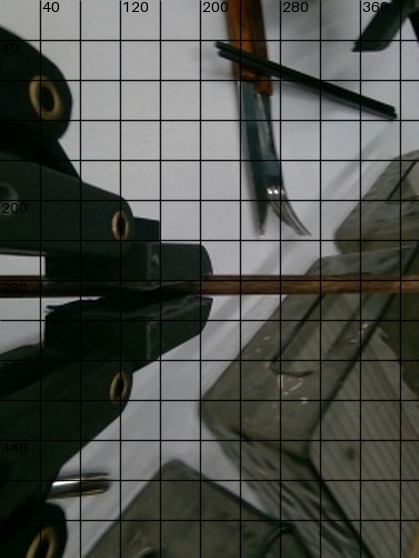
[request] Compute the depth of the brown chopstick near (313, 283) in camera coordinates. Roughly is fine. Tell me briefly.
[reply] Somewhere near 117 mm.
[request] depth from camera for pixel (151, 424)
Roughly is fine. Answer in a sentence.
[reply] That's 198 mm.
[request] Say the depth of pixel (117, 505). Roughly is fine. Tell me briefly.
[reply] Approximately 186 mm.
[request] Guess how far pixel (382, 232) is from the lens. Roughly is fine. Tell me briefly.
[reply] Somewhere near 265 mm.
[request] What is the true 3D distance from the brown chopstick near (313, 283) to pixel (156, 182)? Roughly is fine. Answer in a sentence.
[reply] The distance is about 124 mm.
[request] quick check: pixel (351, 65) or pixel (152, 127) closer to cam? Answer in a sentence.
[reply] The closer one is pixel (152, 127).
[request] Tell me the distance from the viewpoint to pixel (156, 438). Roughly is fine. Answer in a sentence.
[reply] The camera is 199 mm from pixel (156, 438).
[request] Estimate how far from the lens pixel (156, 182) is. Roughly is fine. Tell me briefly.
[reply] 209 mm.
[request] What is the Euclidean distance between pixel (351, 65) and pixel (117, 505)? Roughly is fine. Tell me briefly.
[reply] approx 387 mm
